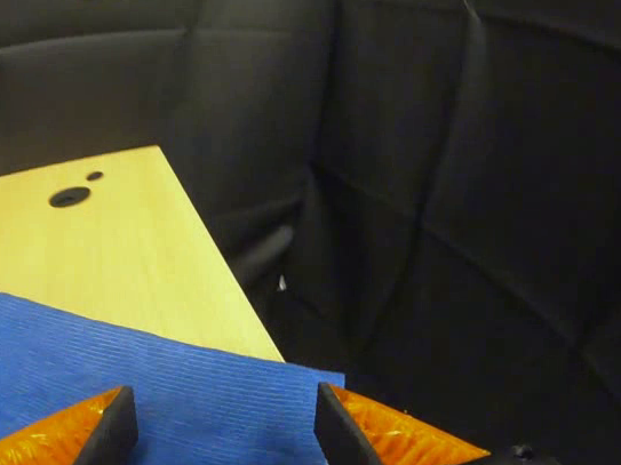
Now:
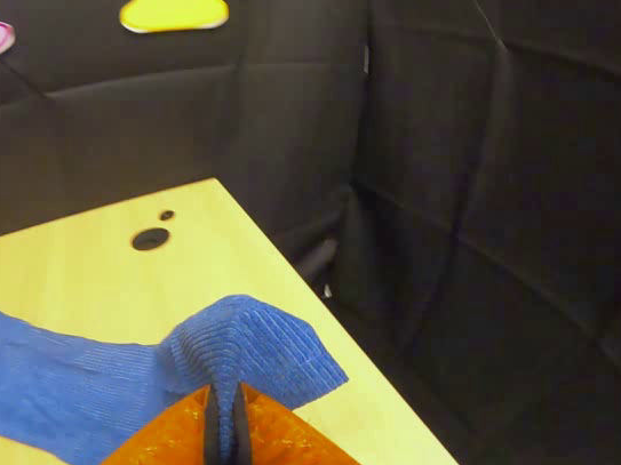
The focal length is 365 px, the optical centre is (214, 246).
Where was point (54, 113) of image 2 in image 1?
out of view
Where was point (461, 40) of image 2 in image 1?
[432, 10]
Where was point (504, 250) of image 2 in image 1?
[473, 239]
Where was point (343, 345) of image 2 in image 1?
[242, 319]
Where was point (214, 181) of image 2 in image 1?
[155, 147]
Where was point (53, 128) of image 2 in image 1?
out of view
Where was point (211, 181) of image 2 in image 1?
[152, 147]
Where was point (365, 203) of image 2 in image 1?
[324, 188]
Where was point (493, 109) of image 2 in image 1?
[464, 80]
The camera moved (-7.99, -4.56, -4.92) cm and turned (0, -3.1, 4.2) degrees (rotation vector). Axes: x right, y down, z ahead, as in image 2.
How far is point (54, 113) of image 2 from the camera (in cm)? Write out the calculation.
In image 1: out of view, so can't triangulate
Estimated depth ≈ 48.7 cm
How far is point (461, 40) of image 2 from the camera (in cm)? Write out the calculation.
In image 1: (432, 10)
Lens distortion: too large to triangulate
Estimated depth ≈ 37.7 cm
